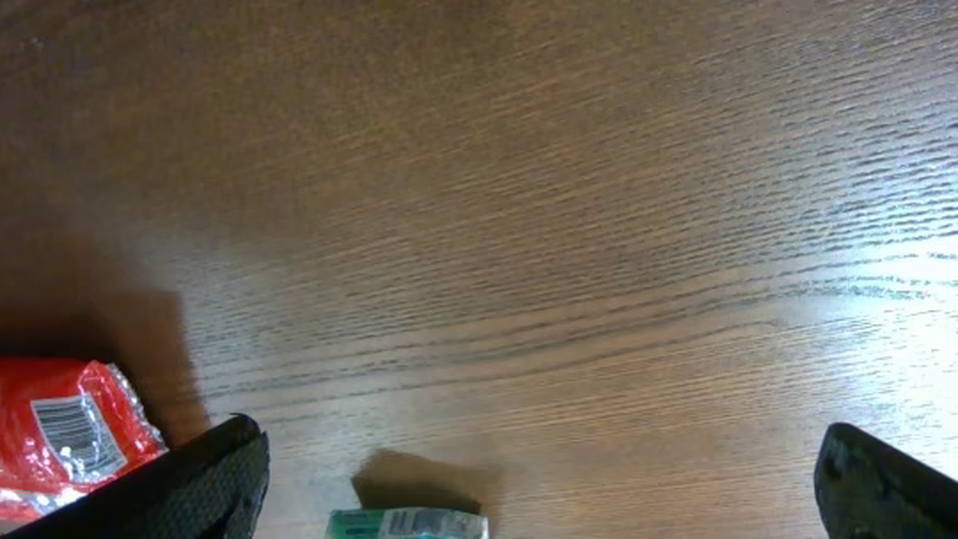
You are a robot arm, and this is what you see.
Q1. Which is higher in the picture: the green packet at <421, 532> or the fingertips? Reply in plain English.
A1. The fingertips are higher in the picture.

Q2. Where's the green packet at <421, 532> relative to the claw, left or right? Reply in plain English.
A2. The green packet at <421, 532> is positioned to the gripper's left.

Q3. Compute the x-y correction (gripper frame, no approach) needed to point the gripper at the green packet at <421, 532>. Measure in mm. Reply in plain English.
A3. To center the green packet at <421, 532> on the tool axis, the gripper moves 53 millimetres to the left and 152 millimetres down.

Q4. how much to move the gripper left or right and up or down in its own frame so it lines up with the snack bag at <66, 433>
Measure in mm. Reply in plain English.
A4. In the gripper's frame, pointing the fingers straight at the snack bag at <66, 433> calls for a shift of 208 millimetres to the left and 110 millimetres down.

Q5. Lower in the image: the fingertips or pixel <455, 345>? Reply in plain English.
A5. The fingertips are lower in the image.

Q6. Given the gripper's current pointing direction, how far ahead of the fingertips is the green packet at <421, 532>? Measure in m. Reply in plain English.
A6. The approach depth from the fingertips to the green packet at <421, 532> is about 0.10 metres.

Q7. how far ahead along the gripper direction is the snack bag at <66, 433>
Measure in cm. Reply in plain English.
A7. Along the tool axis, the snack bag at <66, 433> sits beyond the tool tip by 12 centimetres.

